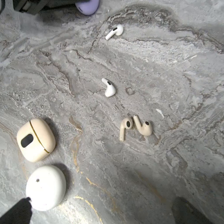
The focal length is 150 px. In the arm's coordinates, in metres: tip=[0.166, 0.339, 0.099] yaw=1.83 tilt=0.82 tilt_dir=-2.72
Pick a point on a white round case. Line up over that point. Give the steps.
White round case: pixel (46, 187)
Where the gripper would land: (114, 193)
Gap right in the picture ≈ -0.078 m
Gap up in the picture ≈ 0.007 m
Picture right, in the arm's axes = (cos(yaw), sin(yaw)) = (cos(1.83), sin(1.83)) = (-0.256, 0.967)
Picture up, in the arm's axes = (-sin(yaw), cos(yaw)) = (-0.967, -0.256)
Move = gap right × picture right + gap up × picture up = -0.078 × (-0.256, 0.967) + 0.007 × (-0.967, -0.256) = (0.013, -0.077) m
Goal = tip + move = (0.166, 0.339) + (0.013, -0.077) = (0.179, 0.262) m
Length of the move = √(0.013² + (-0.077)²) = 0.078 m
Lined up before the move (within 0.02 m)? 0.078 ≥ 0.02, so no
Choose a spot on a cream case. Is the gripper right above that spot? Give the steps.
Cream case: pixel (35, 140)
Where the gripper would land: (114, 193)
Gap right in the picture ≈ -0.097 m
Gap up in the picture ≈ 0.061 m
Picture right, in the arm's axes = (cos(yaw), sin(yaw)) = (cos(1.83), sin(1.83)) = (-0.256, 0.967)
Picture up, in the arm's axes = (-sin(yaw), cos(yaw)) = (-0.967, -0.256)
Move = gap right × picture right + gap up × picture up = -0.097 × (-0.256, 0.967) + 0.061 × (-0.967, -0.256) = (-0.034, -0.109) m
Goal = tip + move = (0.166, 0.339) + (-0.034, -0.109) = (0.132, 0.230) m
Length of the move = √((-0.034)² + (-0.109)²) = 0.114 m
Lined up (within 0.02 m)? 0.114 ≥ 0.02, so no
